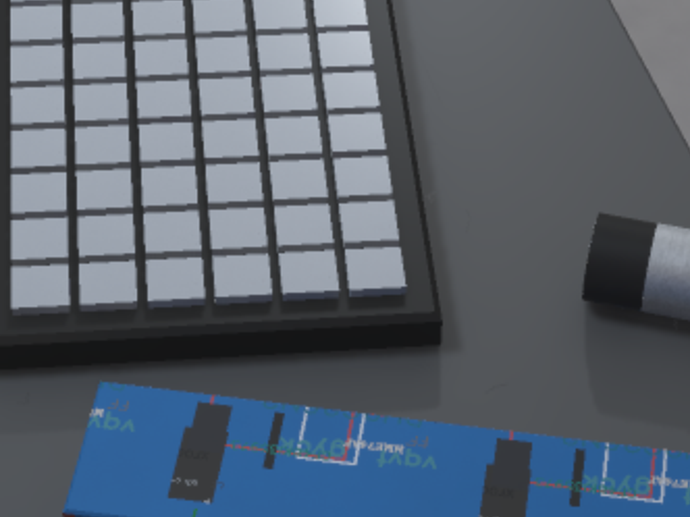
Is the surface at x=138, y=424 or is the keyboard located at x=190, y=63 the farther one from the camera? My answer is the keyboard located at x=190, y=63.
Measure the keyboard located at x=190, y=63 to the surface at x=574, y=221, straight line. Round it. About 5 in apart.
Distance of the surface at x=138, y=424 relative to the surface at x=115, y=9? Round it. That's roughly 8 in.
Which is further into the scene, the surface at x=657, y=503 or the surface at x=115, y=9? It would be the surface at x=115, y=9.
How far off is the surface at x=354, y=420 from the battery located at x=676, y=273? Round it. Roughly 5 in.
